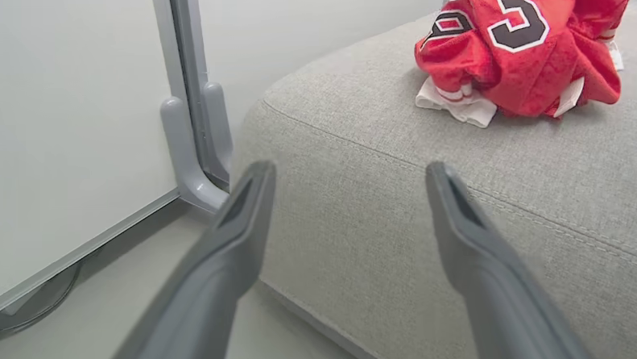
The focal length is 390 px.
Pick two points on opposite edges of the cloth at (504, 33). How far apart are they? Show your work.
True size ≈ 14.8 cm
Edges: (432, 25), (607, 45)
Size in the image = √((607 - 432)² + (45 - 25)²) = 176 px
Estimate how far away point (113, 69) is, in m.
0.52
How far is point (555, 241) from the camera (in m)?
0.27
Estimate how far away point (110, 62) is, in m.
0.52
